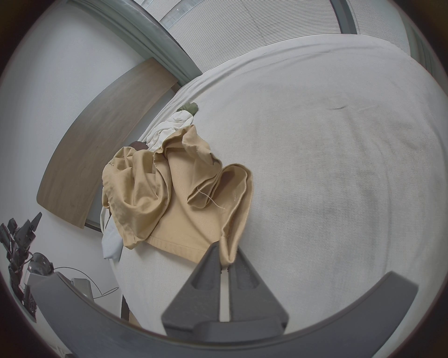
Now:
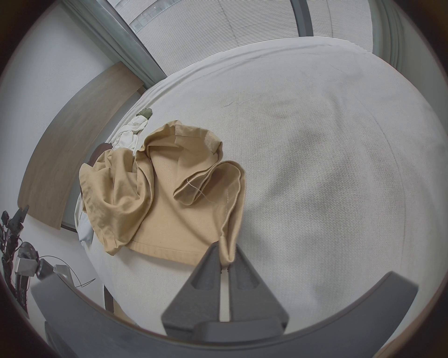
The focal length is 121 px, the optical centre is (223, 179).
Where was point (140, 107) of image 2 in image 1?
[178, 103]
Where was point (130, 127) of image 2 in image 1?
[172, 124]
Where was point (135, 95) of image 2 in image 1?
[169, 92]
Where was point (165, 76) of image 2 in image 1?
[201, 73]
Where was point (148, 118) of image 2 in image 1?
[193, 114]
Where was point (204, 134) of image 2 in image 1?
moved
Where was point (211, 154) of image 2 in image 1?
moved
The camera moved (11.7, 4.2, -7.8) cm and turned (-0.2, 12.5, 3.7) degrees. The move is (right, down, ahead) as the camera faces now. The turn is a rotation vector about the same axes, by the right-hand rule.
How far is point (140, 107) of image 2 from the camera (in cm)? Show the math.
In image 1: (178, 103)
Lens distortion: too large to triangulate
Depth by eye ≈ 60.1 cm
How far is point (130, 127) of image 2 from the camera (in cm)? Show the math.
In image 1: (172, 124)
Lens distortion: too large to triangulate
Depth by eye ≈ 36.8 cm
